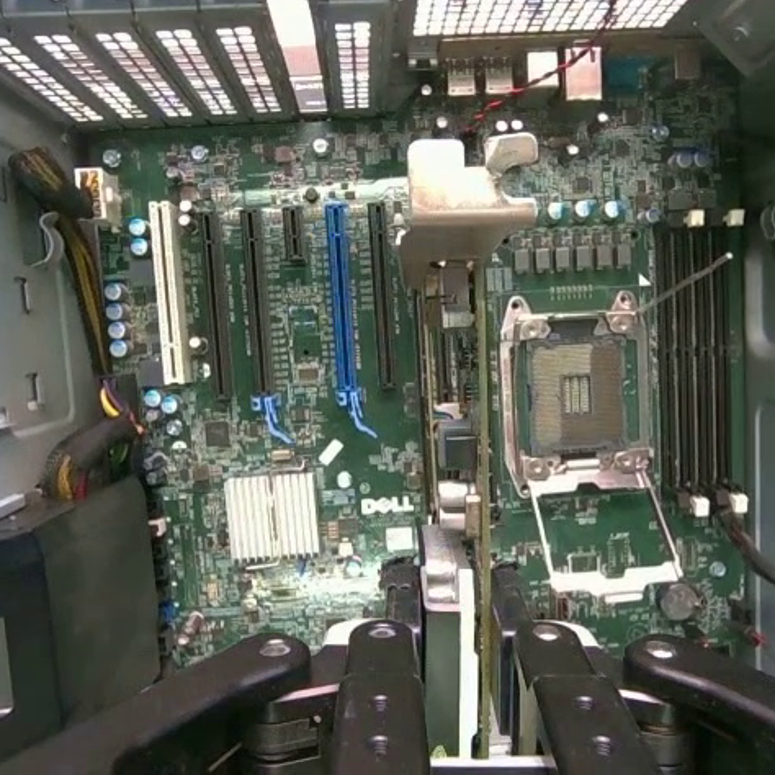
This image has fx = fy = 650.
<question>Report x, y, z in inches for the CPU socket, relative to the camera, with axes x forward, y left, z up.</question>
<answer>(12.9, -3.2, 0.5)</answer>
